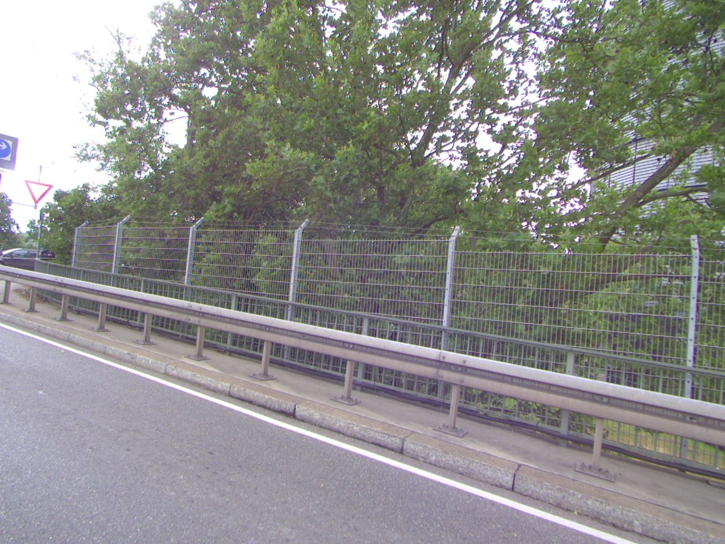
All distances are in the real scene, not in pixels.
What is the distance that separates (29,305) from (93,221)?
19.8ft

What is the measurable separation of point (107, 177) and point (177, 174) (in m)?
6.60

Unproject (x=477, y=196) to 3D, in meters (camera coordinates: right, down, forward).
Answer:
(2.07, -1.31, 8.19)

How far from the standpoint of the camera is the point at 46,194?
14484 mm

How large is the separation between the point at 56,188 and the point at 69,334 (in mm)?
11931

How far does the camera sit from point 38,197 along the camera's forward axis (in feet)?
47.0

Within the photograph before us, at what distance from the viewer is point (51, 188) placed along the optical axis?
1455cm

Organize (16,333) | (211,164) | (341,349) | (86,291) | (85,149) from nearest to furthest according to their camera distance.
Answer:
(341,349) < (16,333) < (86,291) < (211,164) < (85,149)

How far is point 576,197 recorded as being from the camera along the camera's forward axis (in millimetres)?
7373

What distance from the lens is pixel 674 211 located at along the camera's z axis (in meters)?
14.1

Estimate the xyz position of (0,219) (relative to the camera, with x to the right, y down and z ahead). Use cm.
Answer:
(-3393, -470, 4077)

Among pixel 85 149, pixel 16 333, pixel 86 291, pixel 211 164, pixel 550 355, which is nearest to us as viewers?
pixel 550 355

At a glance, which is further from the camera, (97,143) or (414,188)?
(97,143)

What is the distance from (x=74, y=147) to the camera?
19.1m

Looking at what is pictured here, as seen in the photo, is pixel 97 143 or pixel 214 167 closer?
pixel 214 167

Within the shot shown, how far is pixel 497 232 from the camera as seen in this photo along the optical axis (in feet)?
22.7

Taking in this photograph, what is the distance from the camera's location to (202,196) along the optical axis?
525 inches

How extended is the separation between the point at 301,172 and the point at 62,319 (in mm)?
5577

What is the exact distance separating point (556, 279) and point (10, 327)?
9.15m

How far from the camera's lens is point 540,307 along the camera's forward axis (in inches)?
243

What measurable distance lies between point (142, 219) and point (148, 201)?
0.64 metres

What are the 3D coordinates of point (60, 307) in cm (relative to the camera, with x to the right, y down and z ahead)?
(-744, 85, 1072)

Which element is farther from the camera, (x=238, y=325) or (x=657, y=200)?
(x=657, y=200)
